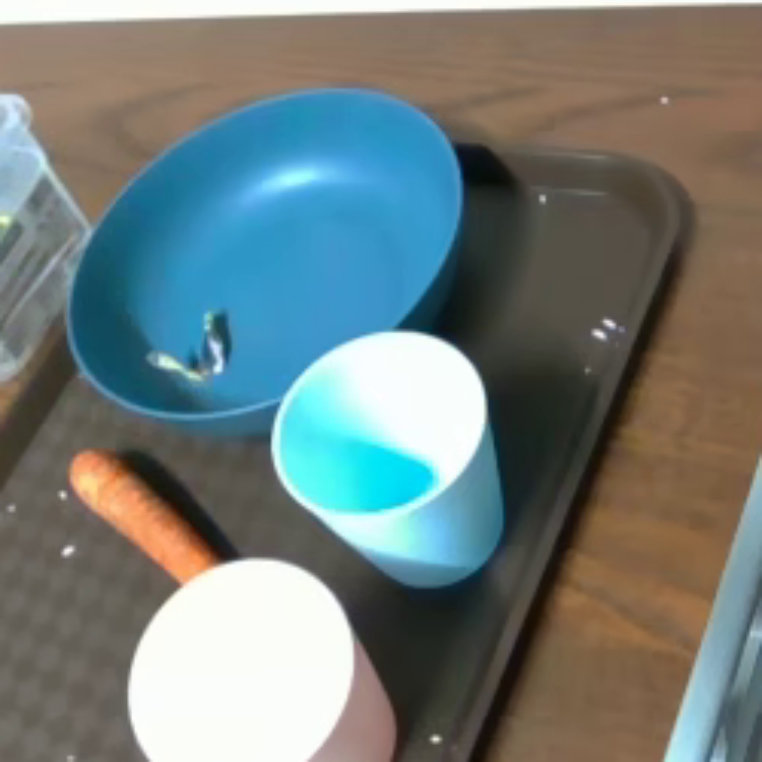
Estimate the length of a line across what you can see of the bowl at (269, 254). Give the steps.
Actual size: about 20.1 cm
Opposite edges: (88, 376), (446, 137)
Apparent size = sqrt((446 - 88)^2 + (376 - 137)^2) = 430 px
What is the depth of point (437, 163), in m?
0.461
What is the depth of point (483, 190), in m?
0.496
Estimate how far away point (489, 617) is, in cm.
38.3
